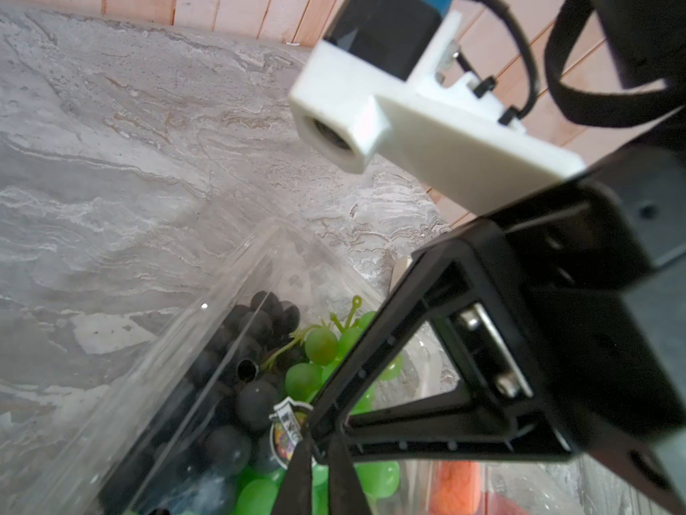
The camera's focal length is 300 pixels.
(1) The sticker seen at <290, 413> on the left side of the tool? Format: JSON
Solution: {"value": true}
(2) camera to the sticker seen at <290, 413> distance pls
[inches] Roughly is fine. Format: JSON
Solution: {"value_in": 4}
